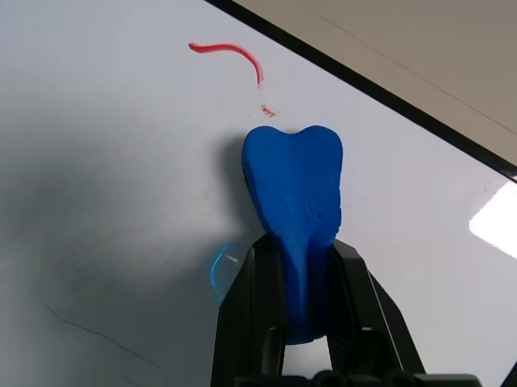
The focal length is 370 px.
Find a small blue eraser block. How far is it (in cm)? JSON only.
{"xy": [290, 219], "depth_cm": 12.1}
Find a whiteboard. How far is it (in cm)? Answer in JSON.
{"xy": [431, 210], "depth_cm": 17.4}
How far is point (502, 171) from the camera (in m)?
0.177
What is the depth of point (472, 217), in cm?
17.4
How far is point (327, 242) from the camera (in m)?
0.124
